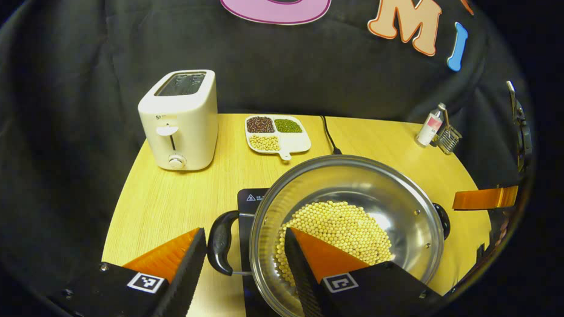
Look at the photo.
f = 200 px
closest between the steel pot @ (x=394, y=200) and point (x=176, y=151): steel pot @ (x=394, y=200)
